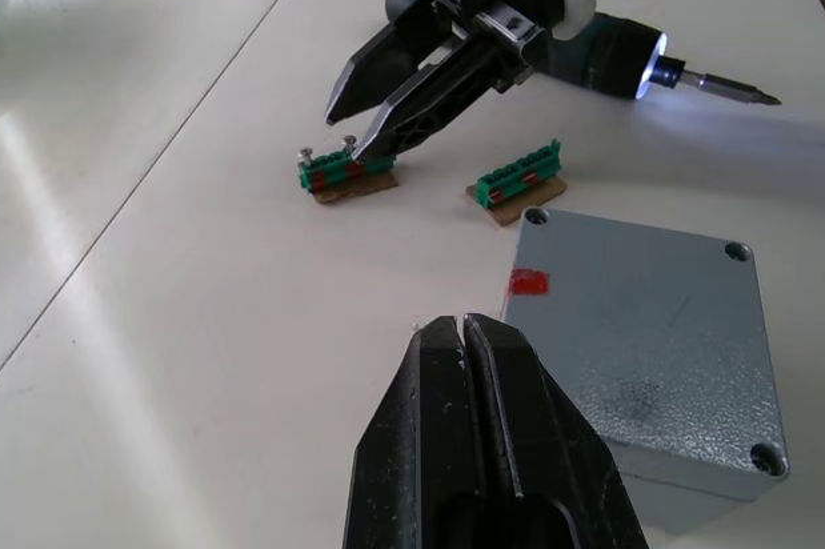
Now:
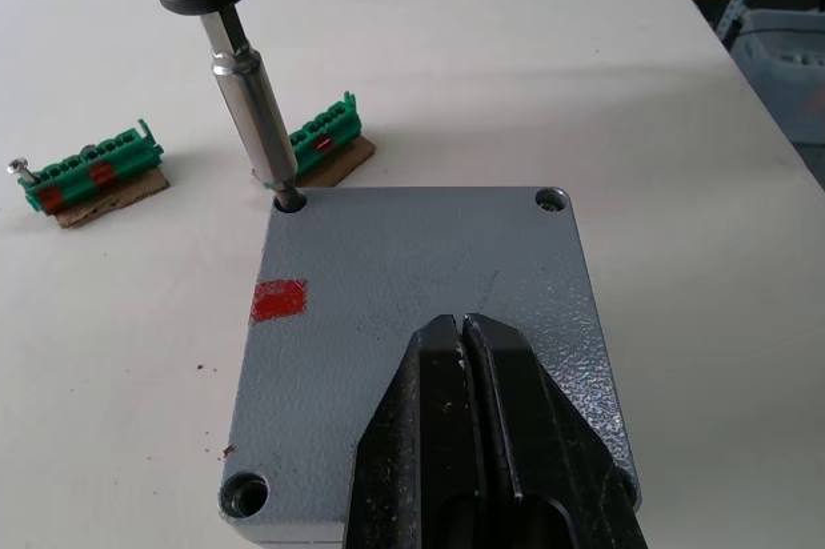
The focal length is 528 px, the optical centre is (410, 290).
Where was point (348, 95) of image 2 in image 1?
[555, 141]
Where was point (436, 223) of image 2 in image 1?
[645, 255]
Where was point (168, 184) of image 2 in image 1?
[397, 184]
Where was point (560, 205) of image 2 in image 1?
[743, 258]
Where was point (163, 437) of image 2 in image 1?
[382, 372]
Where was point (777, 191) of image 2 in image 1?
out of view
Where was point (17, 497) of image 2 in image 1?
[279, 388]
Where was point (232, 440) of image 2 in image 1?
hidden
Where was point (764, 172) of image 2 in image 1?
out of view
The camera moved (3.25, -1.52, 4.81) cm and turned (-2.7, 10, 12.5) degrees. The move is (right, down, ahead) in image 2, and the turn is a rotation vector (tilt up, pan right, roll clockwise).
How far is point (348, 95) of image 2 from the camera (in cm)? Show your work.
Same point in image 1: (555, 141)
Lens distortion: small
Corrected for the turn = (555, 141) rotated by (2.7, -10, -12.5) degrees = (424, 100)
Disparity in x = 424 − 348 = 76 px
Pixels from centre = 424 − 410 = 14 px
Depth = (focal length × move right − pixels from centre × move ahead) ÷ disparity = (528 × 3.25 − 14 × 4.81) ÷ 76 = (1716 − 67.34) ÷ 76 = 1648.66 ÷ 76 = 21.7 cm
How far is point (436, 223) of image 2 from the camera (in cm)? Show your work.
Same point in image 1: (645, 255)
Lens distortion: small
Corrected for the turn = (645, 255) rotated by (2.7, -10, -12.5) degrees = (529, 195)
Disparity in x = 529 − 436 = 93 px
Pixels from centre = 529 − 410 = 119 px
Depth = (focal length × move right − pixels from centre × move ahead) ÷ disparity = (528 × 3.25 − 119 × 4.81) ÷ 93 = (1716 − 572.39) ÷ 93 = 1143.61 ÷ 93 = 12.3 cm
